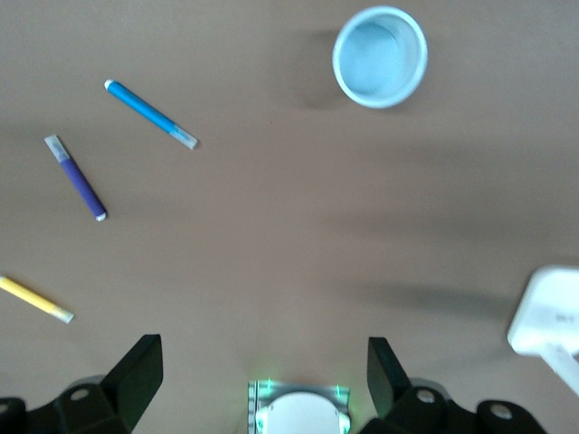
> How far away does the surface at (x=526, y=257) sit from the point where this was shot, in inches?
21.2 inches
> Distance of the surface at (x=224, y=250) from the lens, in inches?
21.5 inches
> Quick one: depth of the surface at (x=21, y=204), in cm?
52.4 centimetres
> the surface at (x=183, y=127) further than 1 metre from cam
no
